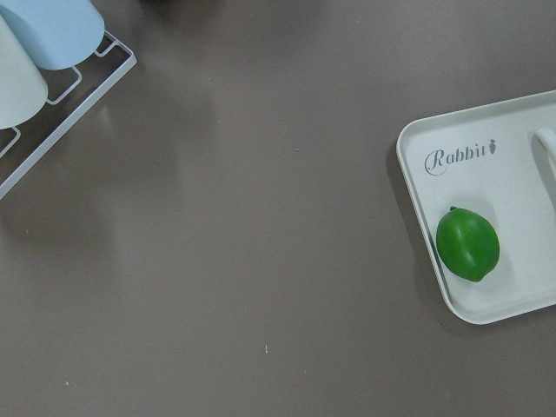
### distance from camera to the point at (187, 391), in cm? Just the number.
38.0

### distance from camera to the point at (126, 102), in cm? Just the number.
44.1

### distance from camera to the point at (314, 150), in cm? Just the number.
43.9

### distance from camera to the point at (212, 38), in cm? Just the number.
46.3

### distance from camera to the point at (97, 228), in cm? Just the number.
41.0

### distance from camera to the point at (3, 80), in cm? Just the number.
31.8

